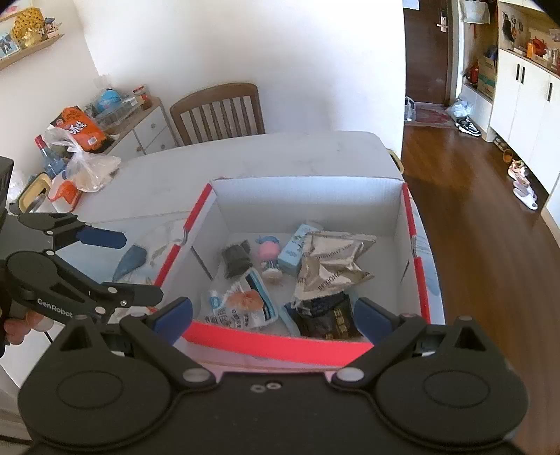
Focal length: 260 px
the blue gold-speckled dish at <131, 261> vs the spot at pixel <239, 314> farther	The blue gold-speckled dish at <131, 261>
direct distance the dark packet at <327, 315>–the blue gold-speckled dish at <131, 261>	0.328 metres
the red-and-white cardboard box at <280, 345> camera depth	0.217 metres
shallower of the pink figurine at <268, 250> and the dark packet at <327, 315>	The dark packet
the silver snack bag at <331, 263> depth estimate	0.296 metres
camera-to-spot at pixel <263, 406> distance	0.047 metres
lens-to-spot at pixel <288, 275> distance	0.345 metres
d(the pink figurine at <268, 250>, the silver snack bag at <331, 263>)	0.092 metres
